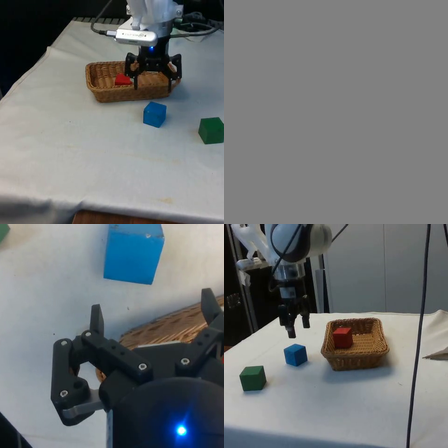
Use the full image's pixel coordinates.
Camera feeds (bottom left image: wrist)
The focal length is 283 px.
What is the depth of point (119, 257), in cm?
26.6
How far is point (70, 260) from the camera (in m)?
0.324
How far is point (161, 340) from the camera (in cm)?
31.9
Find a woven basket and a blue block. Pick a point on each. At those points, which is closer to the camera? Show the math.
Woven basket: at (172, 325), depth ≈ 34.4 cm
Blue block: at (133, 253), depth ≈ 26.3 cm
Compare the depths: 26.3 < 34.4
Closer: blue block
